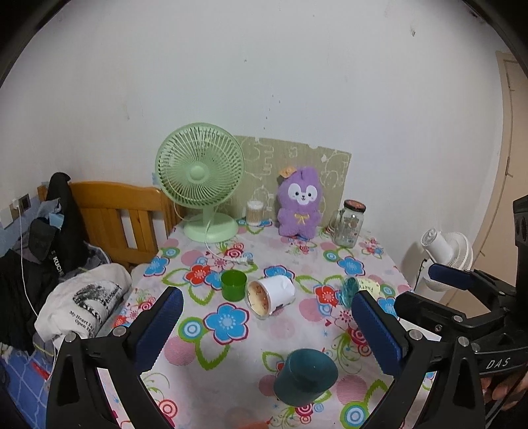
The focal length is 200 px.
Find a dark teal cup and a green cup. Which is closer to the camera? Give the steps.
Dark teal cup: at (309, 373), depth: about 17.3 cm
Green cup: at (233, 279), depth: about 40.3 cm
Depths: 17.3 < 40.3
Closer to the camera: dark teal cup
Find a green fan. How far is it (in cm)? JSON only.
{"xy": [200, 160], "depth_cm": 40.6}
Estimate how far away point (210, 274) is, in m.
0.447
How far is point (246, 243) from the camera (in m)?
0.573
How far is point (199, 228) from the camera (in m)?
0.576
